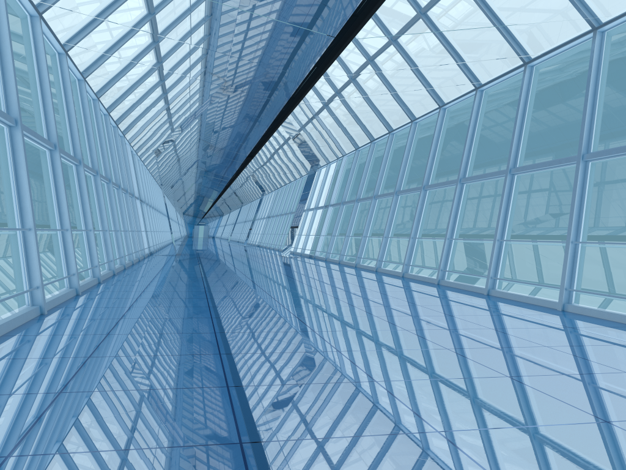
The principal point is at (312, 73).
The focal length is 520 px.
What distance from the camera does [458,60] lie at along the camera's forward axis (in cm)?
949

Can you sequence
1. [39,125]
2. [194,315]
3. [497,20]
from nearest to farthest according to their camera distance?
1. [194,315]
2. [497,20]
3. [39,125]

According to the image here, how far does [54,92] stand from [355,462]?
1028 inches

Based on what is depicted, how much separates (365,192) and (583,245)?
18269mm

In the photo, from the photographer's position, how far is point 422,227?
107 ft

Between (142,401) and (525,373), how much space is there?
273 centimetres

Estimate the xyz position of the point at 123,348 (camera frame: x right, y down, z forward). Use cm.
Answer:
(-160, 232, 437)

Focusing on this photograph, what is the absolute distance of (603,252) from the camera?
40145 mm

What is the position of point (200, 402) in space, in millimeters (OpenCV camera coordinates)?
(-658, 1919, 3019)

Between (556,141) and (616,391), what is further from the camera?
(556,141)

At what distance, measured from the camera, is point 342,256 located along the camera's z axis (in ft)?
61.3

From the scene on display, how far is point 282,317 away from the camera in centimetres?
616

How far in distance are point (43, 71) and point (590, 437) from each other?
28.5 feet

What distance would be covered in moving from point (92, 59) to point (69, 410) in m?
8.91

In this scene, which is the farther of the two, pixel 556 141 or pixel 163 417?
pixel 556 141

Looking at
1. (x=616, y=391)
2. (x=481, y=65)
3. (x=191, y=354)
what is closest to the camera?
(x=616, y=391)

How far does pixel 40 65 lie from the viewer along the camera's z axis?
871 cm

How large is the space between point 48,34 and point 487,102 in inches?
1462

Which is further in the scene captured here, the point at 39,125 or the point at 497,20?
the point at 39,125

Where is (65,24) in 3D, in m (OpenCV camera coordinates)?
(-4.36, -0.87, 9.11)

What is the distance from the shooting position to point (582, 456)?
7.85ft

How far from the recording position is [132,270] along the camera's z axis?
1286cm

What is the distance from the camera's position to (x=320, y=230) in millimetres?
39357
